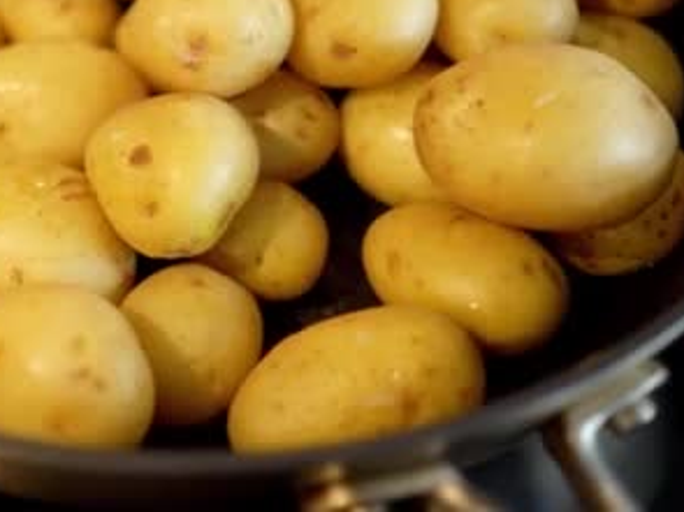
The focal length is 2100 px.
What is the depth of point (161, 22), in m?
0.519
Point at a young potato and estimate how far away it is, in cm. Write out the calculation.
Pixel: (546, 137)
Edge pixels: (416, 121), (673, 154)
Apparent span = √((673 − 416)² + (154 − 121)²) = 259 px
Real span ≈ 6.0 cm
Distance from the camera = focal length × real span / apparent span = 2100 × 6.0 / 259 = 48.6 cm
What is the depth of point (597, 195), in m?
0.483
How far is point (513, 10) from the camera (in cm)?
52.2
